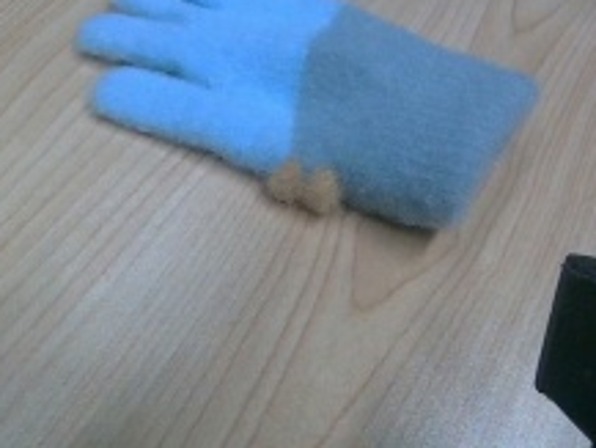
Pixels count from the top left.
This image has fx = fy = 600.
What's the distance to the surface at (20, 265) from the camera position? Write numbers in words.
Five inches.

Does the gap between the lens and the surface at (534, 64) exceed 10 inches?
No.

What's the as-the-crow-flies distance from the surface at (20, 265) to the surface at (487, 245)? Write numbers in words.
Four inches.

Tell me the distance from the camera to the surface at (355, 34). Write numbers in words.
Seven inches.

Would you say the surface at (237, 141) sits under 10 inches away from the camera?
Yes.

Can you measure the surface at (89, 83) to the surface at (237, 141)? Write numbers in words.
Two inches.

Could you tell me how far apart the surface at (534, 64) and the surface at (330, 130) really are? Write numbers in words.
Four inches.

